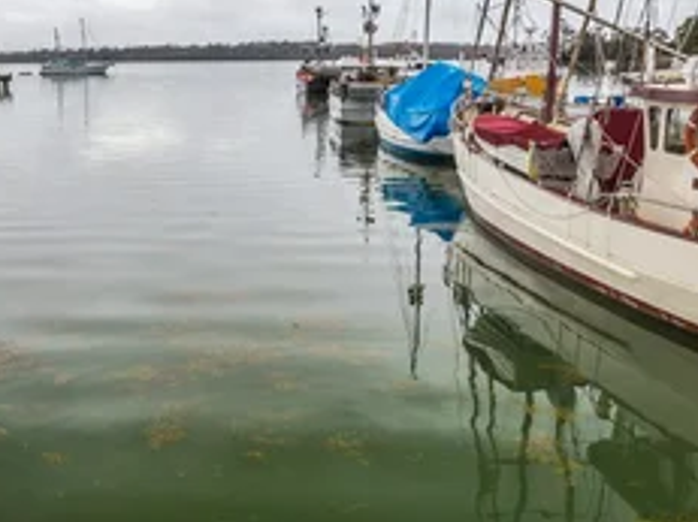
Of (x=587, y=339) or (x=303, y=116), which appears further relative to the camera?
(x=303, y=116)

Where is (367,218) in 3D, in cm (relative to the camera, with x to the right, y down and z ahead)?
(41, -119, 2284)

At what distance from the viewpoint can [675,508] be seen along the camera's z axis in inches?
338

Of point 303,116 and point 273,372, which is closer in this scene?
point 273,372

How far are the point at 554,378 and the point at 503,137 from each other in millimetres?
9175

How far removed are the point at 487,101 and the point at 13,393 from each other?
937 inches

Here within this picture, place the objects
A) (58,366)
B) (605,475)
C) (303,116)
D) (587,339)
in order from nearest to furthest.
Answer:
(605,475)
(58,366)
(587,339)
(303,116)

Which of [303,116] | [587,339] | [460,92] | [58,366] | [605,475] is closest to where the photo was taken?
[605,475]

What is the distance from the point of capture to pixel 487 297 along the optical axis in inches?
626

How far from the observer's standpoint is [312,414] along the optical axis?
32.6 feet

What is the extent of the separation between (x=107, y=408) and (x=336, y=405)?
2900 millimetres

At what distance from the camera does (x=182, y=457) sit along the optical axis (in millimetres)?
8713

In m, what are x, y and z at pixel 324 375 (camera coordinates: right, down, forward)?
(-0.39, 1.61, 11.22)

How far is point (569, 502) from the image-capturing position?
851 cm

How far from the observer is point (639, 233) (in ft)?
45.0

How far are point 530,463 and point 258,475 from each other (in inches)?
121

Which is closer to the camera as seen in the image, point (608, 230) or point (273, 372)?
point (273, 372)

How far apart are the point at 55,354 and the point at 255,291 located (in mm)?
4561

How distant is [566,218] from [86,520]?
442 inches

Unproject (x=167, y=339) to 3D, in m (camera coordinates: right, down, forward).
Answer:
(-2.86, 1.23, 12.23)

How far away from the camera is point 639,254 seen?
1386 centimetres

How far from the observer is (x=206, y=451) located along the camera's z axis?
8.87m

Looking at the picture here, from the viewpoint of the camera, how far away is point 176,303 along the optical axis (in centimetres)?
1411
